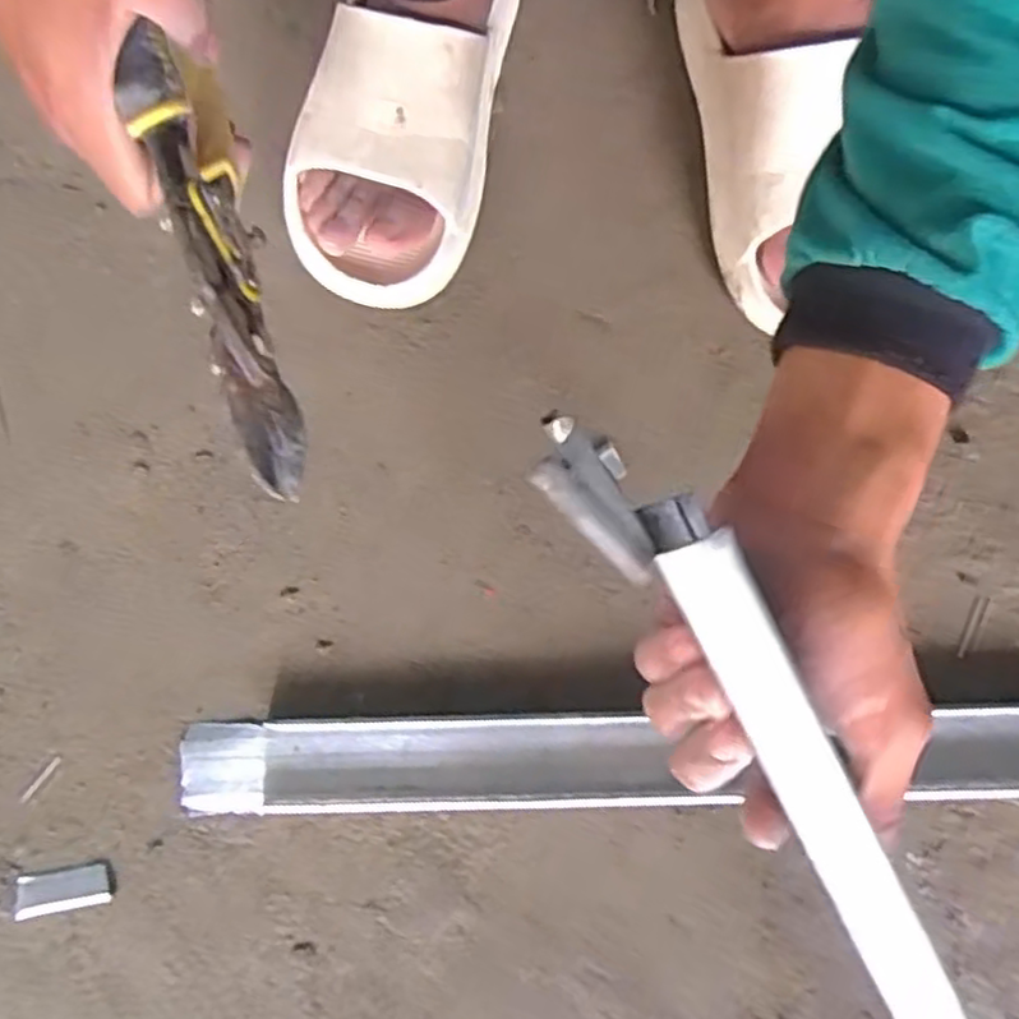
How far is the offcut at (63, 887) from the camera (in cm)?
46.2
